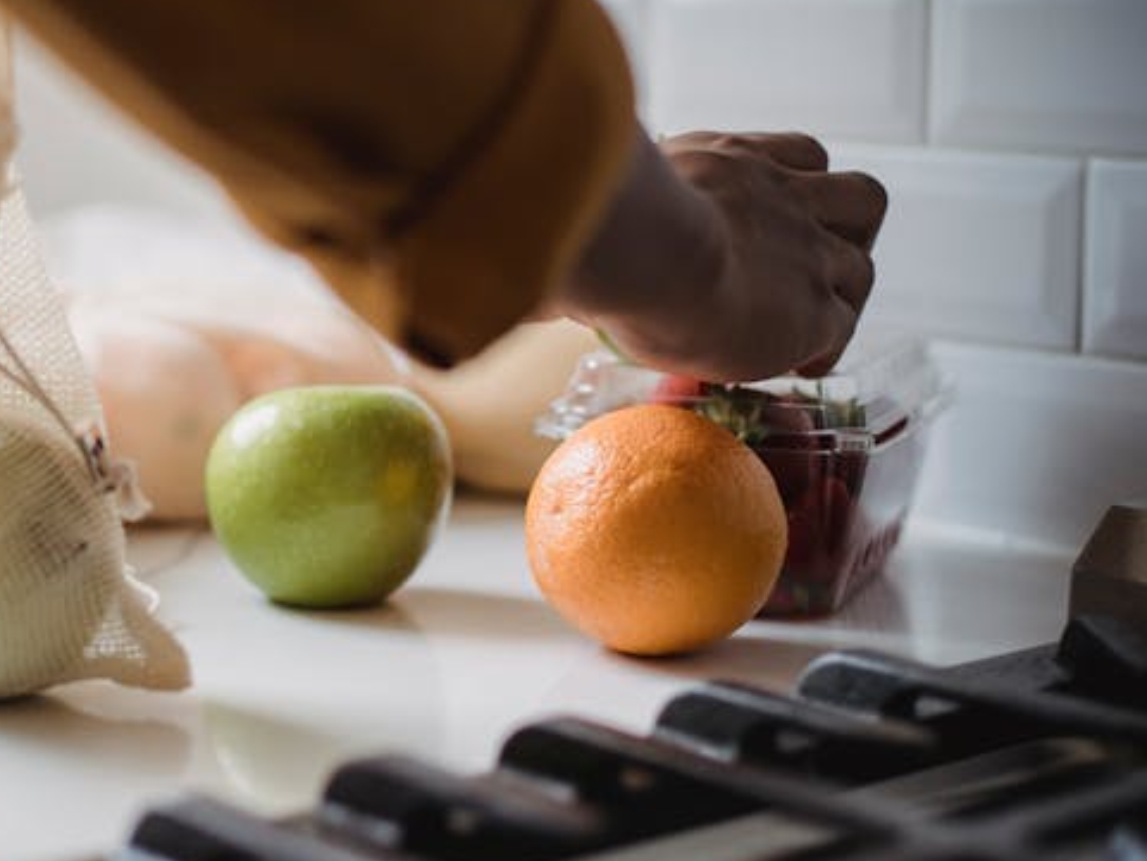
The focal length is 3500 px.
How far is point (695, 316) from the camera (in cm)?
92.1
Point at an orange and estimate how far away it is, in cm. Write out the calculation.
Location: (654, 530)
Edges: (528, 506), (783, 554)
Size in pixels = √((783 - 528)² + (554 - 506)²) = 259 px
True size ≈ 8.3 cm
Distance from the camera = focal length × true size / size in pixels = 3500 × 8.3 / 259 = 112.2 cm
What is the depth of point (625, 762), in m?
0.914
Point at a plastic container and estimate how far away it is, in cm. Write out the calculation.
Location: (807, 454)
Edges: (573, 378), (912, 492)
Size in pixels = √((912 - 573)² + (492 - 378)²) = 358 px
True size ≈ 12.1 cm
Distance from the camera = focal length × true size / size in pixels = 3500 × 12.1 / 358 = 118.3 cm
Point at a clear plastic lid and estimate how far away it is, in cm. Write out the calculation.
Location: (771, 404)
Edges: (552, 404), (943, 394)
Size in pixels = √((943 - 552)² + (404 - 394)²) = 391 px
True size ≈ 13.3 cm
Distance from the camera = focal length × true size / size in pixels = 3500 × 13.3 / 391 = 119.1 cm
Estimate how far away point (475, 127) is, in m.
0.817
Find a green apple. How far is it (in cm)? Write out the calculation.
Location: (330, 492)
Edges: (211, 523), (449, 459)
Size in pixels = √((449 - 211)² + (523 - 459)²) = 246 px
True size ≈ 8.3 cm
Distance from the camera = focal length × true size / size in pixels = 3500 × 8.3 / 246 = 118.1 cm
